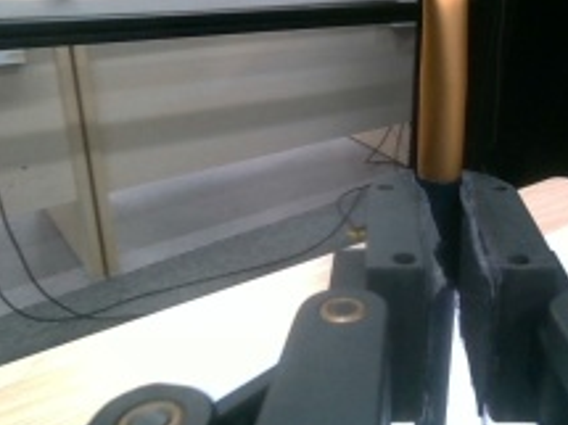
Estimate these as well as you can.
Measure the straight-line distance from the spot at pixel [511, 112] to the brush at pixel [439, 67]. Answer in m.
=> 1.56
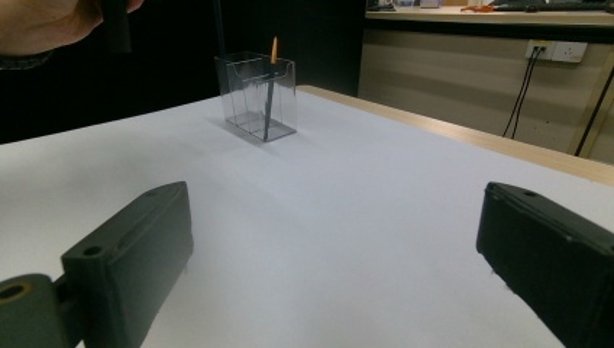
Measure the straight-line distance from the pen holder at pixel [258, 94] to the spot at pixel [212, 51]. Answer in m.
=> 0.58
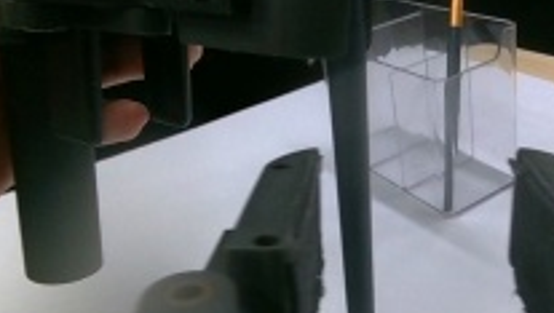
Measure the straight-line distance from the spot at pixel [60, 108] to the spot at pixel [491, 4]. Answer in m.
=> 1.08
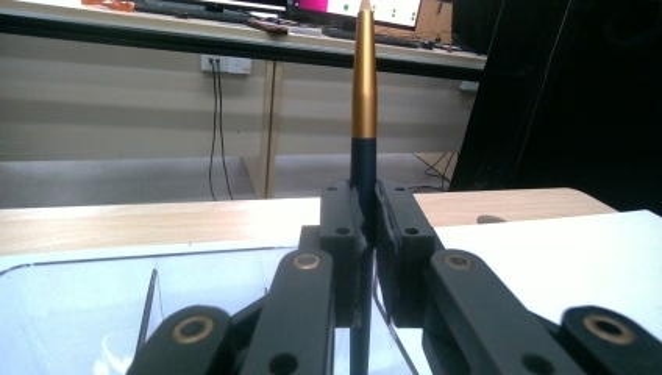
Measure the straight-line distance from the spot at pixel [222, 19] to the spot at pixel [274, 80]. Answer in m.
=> 0.31
